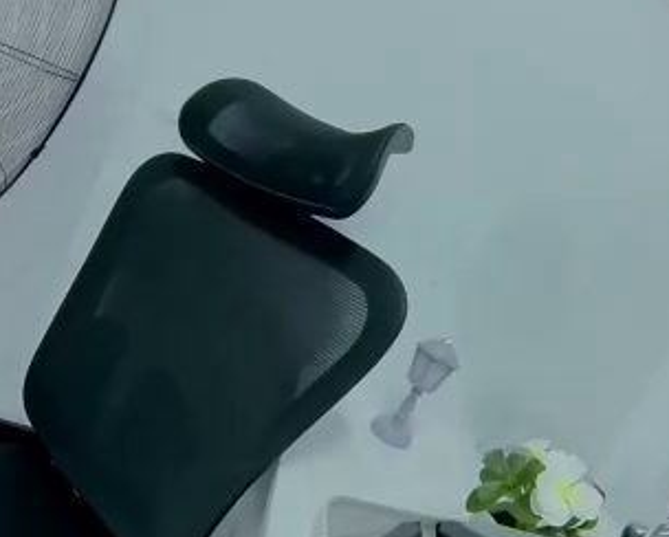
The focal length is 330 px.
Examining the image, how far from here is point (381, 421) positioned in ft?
1.595

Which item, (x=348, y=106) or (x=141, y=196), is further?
(x=348, y=106)

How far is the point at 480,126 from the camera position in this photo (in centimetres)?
59.7

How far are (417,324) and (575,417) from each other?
0.510 meters

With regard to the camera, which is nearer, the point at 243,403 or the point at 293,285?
the point at 243,403

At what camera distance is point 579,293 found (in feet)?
2.017

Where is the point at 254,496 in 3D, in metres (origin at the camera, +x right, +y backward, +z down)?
(-0.096, -0.297, 0.227)

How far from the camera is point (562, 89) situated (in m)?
0.586

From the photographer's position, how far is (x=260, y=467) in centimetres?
29.6

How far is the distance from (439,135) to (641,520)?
1158 millimetres

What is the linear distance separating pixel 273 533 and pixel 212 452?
4.88 inches

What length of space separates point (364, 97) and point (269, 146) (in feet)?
0.805

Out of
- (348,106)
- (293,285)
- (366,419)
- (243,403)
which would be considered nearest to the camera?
(243,403)

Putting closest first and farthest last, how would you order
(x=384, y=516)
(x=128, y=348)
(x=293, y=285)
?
(x=384, y=516), (x=293, y=285), (x=128, y=348)

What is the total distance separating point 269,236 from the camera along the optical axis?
41.9cm

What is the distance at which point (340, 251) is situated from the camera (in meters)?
0.384

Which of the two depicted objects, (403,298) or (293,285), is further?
(293,285)

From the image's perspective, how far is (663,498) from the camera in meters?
0.487

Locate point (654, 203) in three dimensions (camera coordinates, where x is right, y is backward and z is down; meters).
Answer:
(0.751, -0.598, -0.217)

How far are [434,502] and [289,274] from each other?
1.142ft

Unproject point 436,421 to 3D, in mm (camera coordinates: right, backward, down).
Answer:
(209, -625, 320)

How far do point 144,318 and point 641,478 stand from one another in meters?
1.186

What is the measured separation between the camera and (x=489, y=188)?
60.5cm
